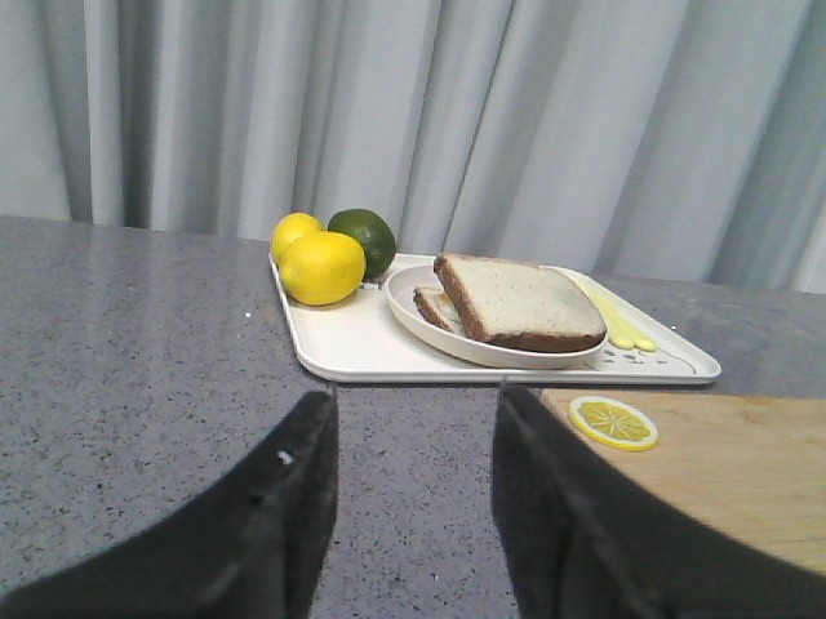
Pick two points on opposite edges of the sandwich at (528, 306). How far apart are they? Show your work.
Physical size ~ 16.4 cm
Opposite edges: (421, 289), (601, 319)
Apparent size = sqrt((601 - 421)**2 + (319 - 289)**2) = 182 px
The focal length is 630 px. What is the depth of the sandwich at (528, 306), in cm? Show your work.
Depth = focal length * physical size / apparent size = 630 * 16.4 / 182 = 56.8 cm
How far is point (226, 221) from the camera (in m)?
0.73
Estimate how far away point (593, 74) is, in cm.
77.9
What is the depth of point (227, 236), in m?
0.73
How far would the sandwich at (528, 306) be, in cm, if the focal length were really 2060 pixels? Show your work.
Depth = focal length * physical size / apparent size = 2060 * 16.4 / 182 = 185.6 cm
